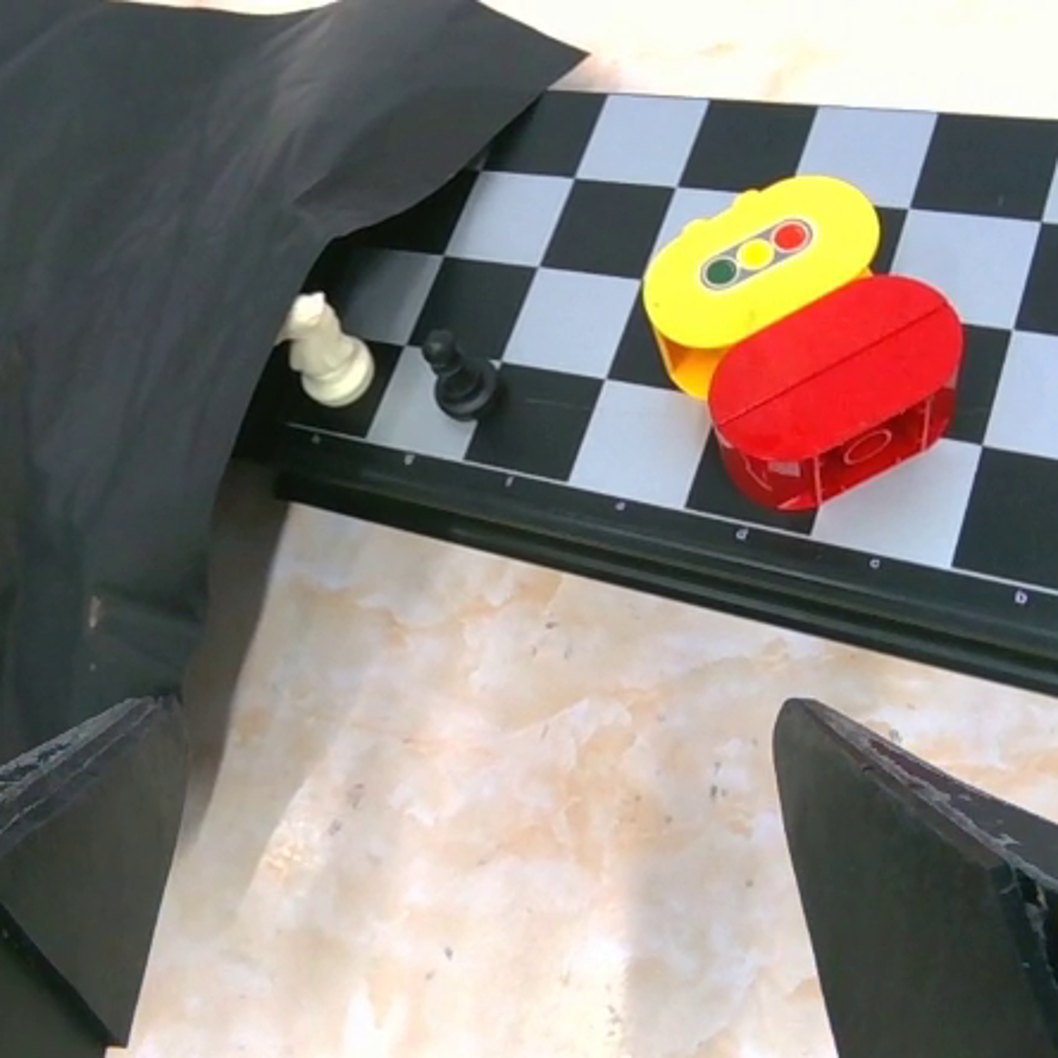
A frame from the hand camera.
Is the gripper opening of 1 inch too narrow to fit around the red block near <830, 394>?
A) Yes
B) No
A)
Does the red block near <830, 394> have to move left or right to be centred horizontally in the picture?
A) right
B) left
B)
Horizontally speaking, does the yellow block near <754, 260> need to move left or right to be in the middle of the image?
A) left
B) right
A)
